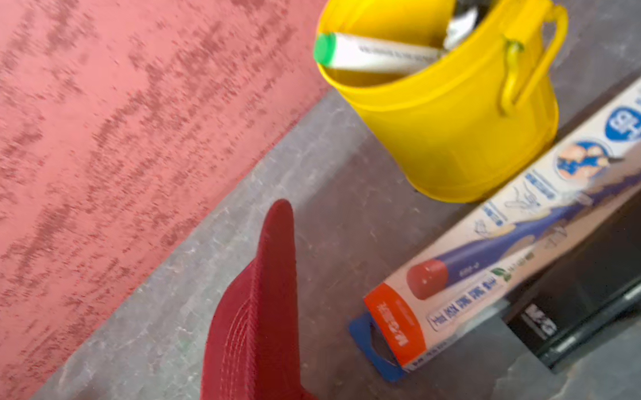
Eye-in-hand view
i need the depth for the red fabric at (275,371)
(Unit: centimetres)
10.0 centimetres from the camera.
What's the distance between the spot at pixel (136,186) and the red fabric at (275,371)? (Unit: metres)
0.309 metres
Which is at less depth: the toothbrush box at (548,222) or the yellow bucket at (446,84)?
The nearer one is the yellow bucket.
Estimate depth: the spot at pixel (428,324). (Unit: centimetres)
I'd say 22.7 centimetres.
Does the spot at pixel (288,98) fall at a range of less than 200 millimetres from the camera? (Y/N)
N
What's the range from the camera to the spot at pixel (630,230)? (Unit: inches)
Estimated at 7.0 inches.
